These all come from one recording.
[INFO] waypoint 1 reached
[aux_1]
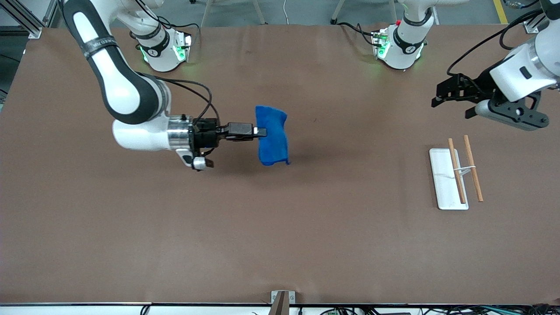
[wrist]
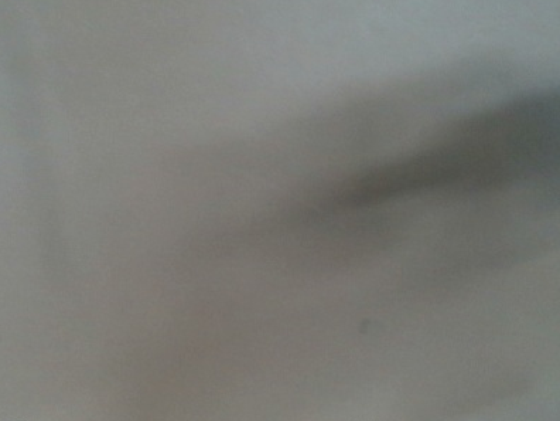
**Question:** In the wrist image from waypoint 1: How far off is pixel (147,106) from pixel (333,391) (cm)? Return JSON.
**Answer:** {"estimate_cm": 40.8}

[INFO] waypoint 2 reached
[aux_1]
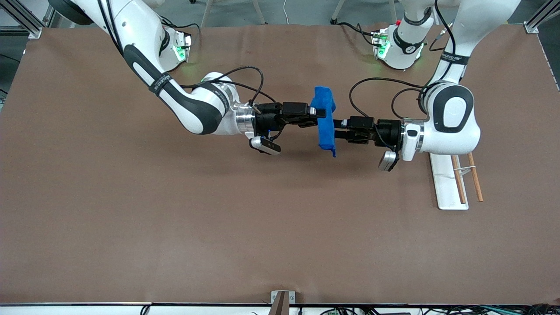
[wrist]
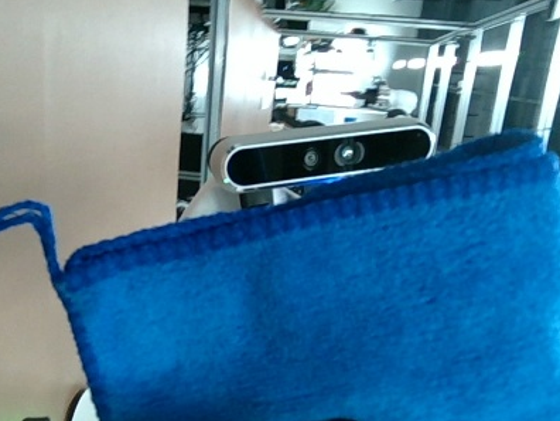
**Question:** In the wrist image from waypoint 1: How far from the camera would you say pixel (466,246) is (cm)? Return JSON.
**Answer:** {"estimate_cm": 72.1}

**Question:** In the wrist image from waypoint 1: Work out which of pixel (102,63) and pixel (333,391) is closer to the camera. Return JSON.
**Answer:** {"estimate": "pixel (102,63)"}

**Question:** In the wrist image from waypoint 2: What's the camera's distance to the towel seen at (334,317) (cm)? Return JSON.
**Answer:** {"estimate_cm": 14.8}

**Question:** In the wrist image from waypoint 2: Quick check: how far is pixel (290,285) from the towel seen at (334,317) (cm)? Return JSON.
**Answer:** {"estimate_cm": 1.5}

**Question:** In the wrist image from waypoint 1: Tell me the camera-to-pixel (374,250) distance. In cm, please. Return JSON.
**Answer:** {"estimate_cm": 67.6}

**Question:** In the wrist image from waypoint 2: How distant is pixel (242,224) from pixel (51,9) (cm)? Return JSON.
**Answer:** {"estimate_cm": 70.4}

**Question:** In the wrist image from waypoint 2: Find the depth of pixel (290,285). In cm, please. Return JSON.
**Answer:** {"estimate_cm": 14.7}

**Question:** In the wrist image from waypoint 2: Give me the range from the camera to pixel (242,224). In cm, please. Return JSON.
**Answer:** {"estimate_cm": 14.5}

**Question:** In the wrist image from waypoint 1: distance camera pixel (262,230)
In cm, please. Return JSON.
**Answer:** {"estimate_cm": 62.4}

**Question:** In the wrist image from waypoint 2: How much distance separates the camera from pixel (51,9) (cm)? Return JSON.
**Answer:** {"estimate_cm": 72.3}

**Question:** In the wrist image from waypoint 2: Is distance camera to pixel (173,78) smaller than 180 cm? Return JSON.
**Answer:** {"estimate": true}

